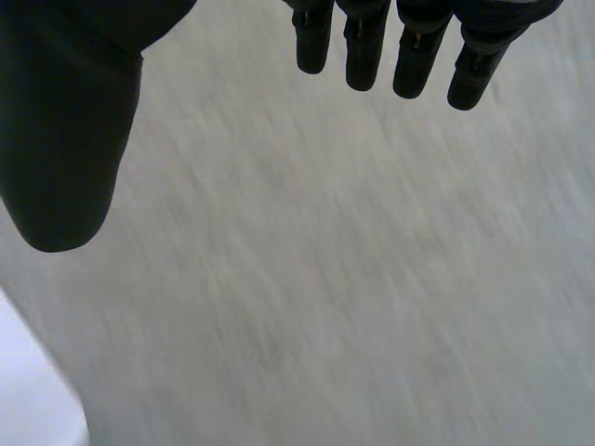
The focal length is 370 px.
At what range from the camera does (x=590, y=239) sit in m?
0.654

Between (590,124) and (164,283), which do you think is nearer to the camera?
(164,283)

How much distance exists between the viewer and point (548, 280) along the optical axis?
641 millimetres

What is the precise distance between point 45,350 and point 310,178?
0.452m

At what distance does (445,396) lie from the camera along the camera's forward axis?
24.02 inches

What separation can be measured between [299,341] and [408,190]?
296mm

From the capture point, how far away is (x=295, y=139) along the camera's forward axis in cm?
56.2

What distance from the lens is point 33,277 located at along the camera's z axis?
1.659 ft

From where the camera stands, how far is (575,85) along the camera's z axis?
0.645 metres

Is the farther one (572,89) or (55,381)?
(572,89)

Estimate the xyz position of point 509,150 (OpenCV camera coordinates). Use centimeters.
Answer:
(36.8, -12.0, 62.4)

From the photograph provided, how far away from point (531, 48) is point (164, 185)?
65.7cm

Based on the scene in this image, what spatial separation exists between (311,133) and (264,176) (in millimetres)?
99

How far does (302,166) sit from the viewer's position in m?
0.565

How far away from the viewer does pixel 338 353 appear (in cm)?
57.9

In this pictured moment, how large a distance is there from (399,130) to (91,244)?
49.7 centimetres

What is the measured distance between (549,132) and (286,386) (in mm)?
622

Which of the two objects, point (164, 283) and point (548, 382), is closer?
point (164, 283)

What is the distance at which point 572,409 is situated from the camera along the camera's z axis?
25.59 inches

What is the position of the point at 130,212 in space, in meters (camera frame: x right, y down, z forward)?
(-0.235, -0.011, 0.525)

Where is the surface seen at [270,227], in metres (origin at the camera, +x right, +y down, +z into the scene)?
(-0.037, 0.011, 0.558)
